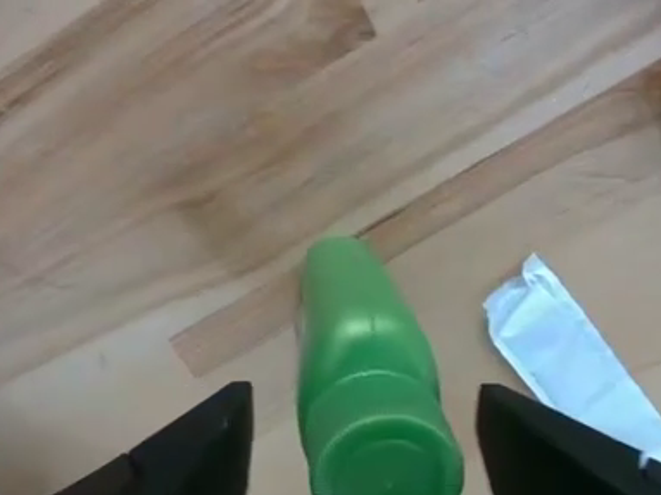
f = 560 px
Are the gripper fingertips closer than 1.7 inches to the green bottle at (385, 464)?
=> Yes
